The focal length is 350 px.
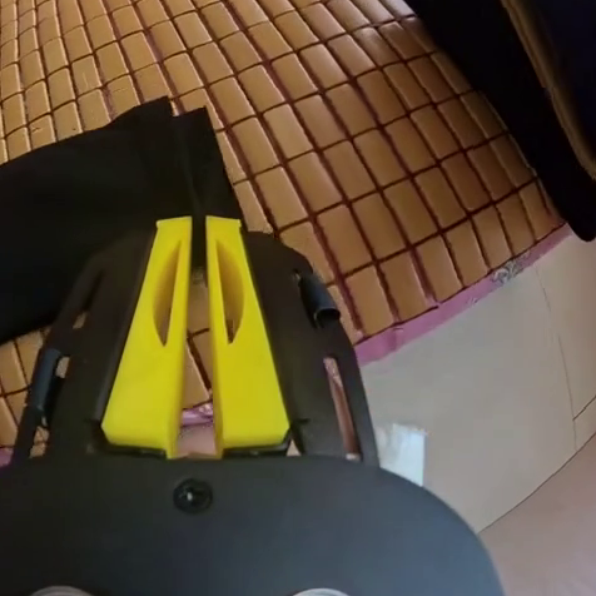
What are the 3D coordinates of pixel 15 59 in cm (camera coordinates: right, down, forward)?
(-23.9, -20.4, 18.9)

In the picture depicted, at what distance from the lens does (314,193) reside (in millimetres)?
209

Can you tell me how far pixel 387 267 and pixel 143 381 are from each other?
6.75 inches

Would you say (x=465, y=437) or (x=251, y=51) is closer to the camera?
(x=251, y=51)

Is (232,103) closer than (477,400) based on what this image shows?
Yes

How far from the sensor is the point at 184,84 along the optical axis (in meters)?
0.205

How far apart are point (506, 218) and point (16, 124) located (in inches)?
14.56

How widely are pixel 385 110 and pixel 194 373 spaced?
208mm

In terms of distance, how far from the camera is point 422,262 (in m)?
0.214

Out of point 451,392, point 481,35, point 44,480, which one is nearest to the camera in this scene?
point 44,480

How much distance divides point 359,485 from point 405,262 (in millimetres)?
173

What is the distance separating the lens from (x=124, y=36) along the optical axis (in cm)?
20.2

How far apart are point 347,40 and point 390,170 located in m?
0.106

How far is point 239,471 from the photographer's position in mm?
54

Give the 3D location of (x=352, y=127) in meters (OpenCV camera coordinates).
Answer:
(0.040, -0.107, 0.214)

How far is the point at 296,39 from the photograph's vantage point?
21.3 centimetres

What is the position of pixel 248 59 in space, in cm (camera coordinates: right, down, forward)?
(-2.7, -16.6, 21.0)

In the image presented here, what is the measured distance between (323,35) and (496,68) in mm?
127

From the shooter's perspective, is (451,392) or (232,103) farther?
(451,392)

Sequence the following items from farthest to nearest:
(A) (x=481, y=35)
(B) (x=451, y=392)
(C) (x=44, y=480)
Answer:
(B) (x=451, y=392), (A) (x=481, y=35), (C) (x=44, y=480)

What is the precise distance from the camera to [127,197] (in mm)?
199

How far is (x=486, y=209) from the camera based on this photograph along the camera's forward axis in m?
0.220

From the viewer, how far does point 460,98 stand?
0.223 m
